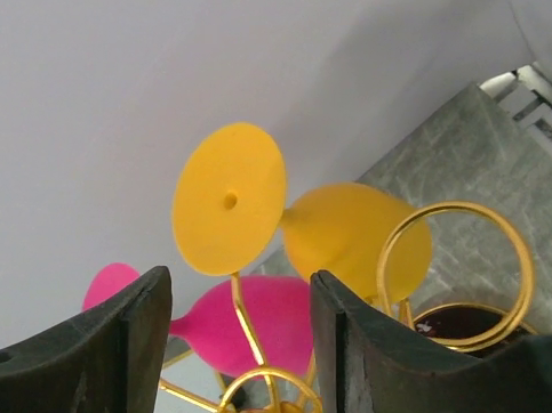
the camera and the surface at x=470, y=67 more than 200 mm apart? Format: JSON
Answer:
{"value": true}
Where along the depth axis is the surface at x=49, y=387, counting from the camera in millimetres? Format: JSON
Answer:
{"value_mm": 66}
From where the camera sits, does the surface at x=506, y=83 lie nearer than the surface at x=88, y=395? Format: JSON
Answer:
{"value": false}
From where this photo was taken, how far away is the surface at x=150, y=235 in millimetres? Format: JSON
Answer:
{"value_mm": 452}
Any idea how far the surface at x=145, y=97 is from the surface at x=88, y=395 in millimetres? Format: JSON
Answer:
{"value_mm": 273}
